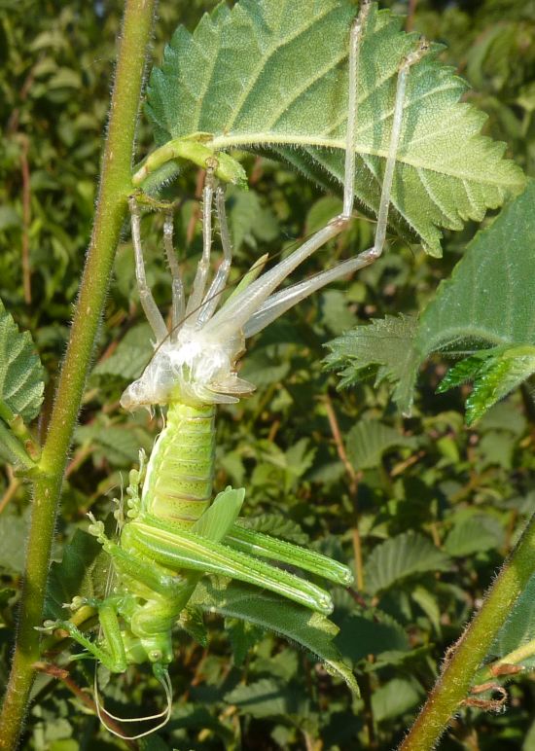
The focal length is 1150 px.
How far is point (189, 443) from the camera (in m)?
0.117
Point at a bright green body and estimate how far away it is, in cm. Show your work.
Location: (186, 548)
Endpoints: (113, 670), (212, 405)
Size in pixels = sqrt((212 - 113)^2 + (670 - 405)^2) = 283 px
Actual size: about 2.9 cm
Distance = focal length * actual size / size in pixels = 1150 * 2.9 / 283 = 11.8 cm
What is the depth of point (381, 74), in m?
0.110
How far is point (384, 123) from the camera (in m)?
0.111
